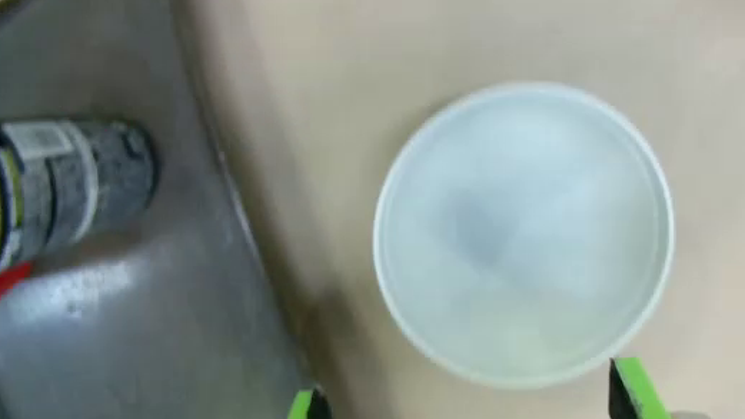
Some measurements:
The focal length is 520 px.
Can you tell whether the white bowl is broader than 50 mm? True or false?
true
